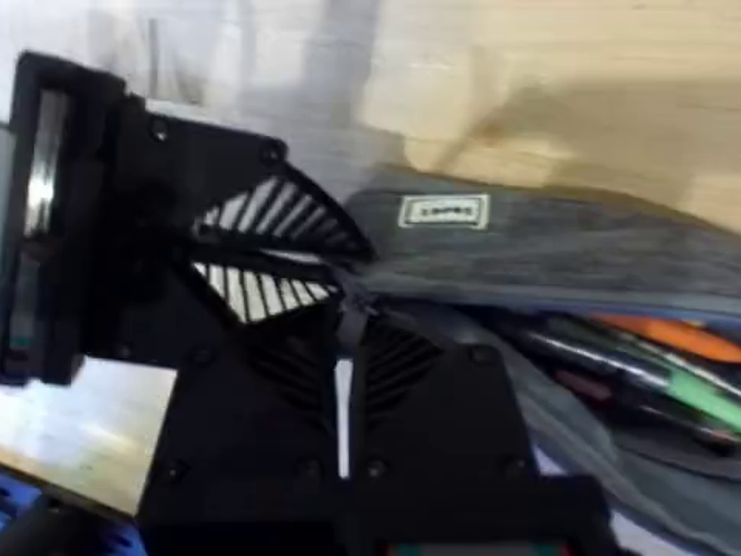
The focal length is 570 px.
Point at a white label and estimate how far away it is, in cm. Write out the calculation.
Position in the image: (445, 210)
Opposite edges: (400, 212), (488, 212)
Span in pixels = 488 - 400 = 88 px
True span ≈ 3.6 cm
Distance from the camera = focal length * true span / span in pixels = 570 * 3.6 / 88 = 23.3 cm
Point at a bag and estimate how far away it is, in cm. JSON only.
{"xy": [482, 246], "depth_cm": 21.3}
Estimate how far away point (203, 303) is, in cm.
18.9
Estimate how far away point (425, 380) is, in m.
0.134
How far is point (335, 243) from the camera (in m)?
0.214
